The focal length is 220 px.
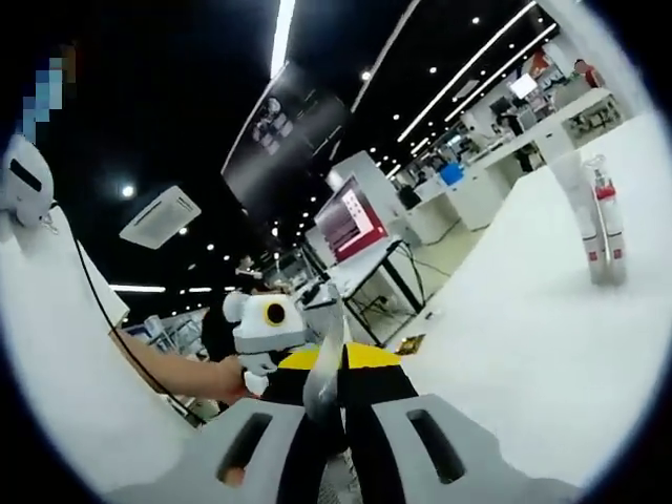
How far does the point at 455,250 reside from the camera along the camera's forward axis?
2.700 m

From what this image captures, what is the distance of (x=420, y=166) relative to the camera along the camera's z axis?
512.1 centimetres

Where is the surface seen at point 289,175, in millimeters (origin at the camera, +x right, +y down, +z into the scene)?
(-169, -249, 729)

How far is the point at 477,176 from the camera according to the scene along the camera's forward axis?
222.2cm

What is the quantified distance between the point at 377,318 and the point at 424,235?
1985 millimetres

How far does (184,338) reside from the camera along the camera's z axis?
397.7 cm

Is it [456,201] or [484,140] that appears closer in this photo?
[456,201]

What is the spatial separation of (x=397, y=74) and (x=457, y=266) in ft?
11.015

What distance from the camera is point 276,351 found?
0.210 meters

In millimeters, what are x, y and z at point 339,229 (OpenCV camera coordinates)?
(6, -69, 831)

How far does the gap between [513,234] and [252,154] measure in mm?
933

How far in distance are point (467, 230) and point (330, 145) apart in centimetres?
307.6

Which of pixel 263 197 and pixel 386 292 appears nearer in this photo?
pixel 263 197

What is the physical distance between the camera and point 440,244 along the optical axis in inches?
134.80

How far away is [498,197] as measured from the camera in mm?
2127

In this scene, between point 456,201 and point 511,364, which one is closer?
point 511,364

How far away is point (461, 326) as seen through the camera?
0.370 m
